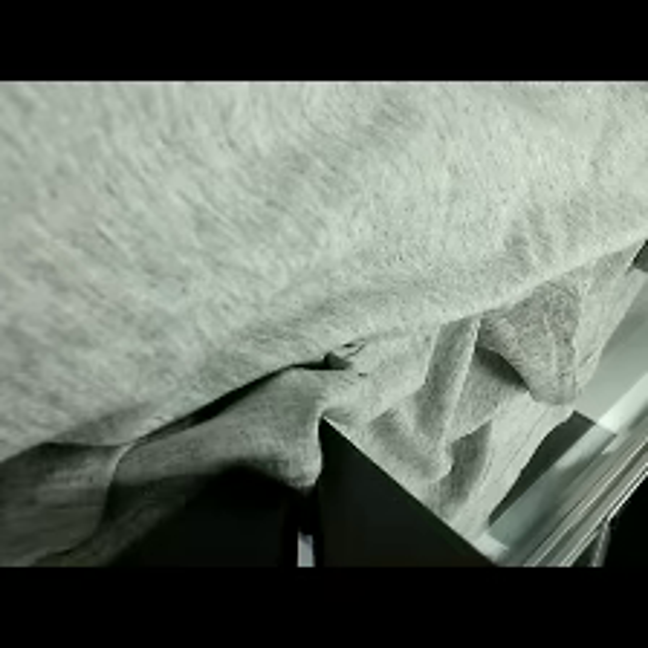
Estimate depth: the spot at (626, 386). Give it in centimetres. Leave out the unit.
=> 49.0
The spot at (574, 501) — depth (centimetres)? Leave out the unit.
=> 50.8
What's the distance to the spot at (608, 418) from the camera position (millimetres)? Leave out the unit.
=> 492
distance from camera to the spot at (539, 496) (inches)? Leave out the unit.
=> 17.7
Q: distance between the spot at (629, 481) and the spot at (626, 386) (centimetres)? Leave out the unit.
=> 10.4
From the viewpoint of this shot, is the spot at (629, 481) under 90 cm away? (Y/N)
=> Y
